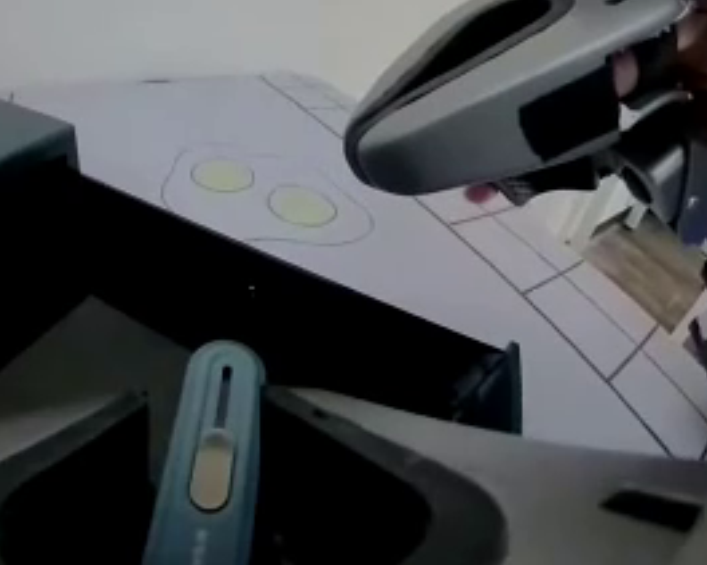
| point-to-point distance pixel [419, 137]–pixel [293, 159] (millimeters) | 211 |
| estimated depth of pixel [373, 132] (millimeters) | 118 |
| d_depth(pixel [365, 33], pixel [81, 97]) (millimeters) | 194 |
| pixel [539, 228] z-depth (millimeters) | 327 |
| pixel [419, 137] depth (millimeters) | 113 |
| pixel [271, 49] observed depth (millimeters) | 428 |
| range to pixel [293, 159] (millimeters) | 306 |
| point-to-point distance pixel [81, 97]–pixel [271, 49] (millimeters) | 237 |
